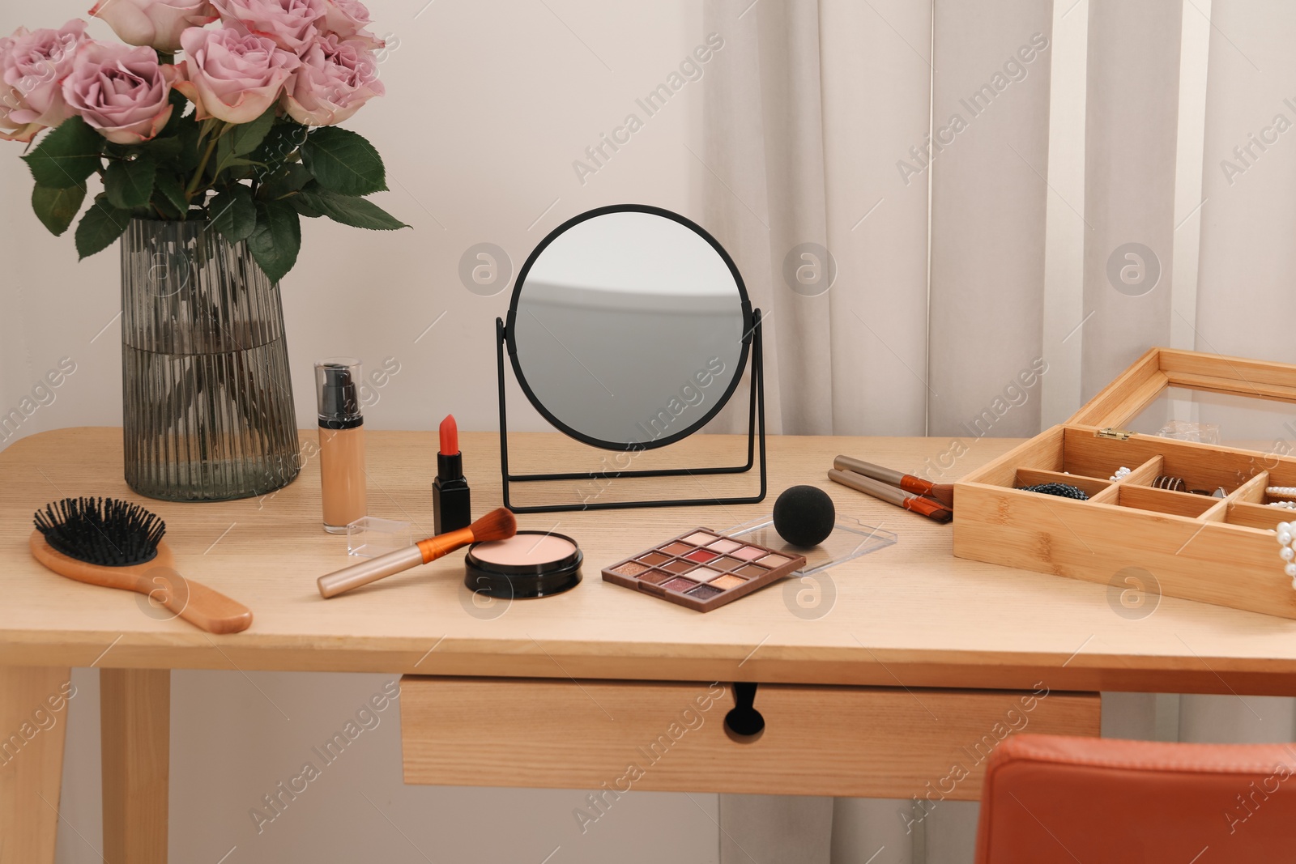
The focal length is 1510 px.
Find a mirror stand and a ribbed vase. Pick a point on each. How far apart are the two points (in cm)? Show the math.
Mirror stand: pixel (609, 475), depth ≈ 110.0 cm
Ribbed vase: pixel (202, 367), depth ≈ 101.8 cm
Difference across the image ≈ 28.3 cm
Depth difference = 110.0 - 101.8 = 8.2 cm
Total distance = sqrt(difference across the image^2 + depth difference^2) = sqrt(28.3^2 + 8.2^2) = 29.5 cm
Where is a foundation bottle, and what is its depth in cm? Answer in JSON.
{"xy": [340, 442], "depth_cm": 97.8}
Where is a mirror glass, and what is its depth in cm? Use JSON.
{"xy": [628, 328], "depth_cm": 107.2}
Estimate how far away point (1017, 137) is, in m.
1.127
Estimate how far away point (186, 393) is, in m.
1.020
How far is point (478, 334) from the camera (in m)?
1.229
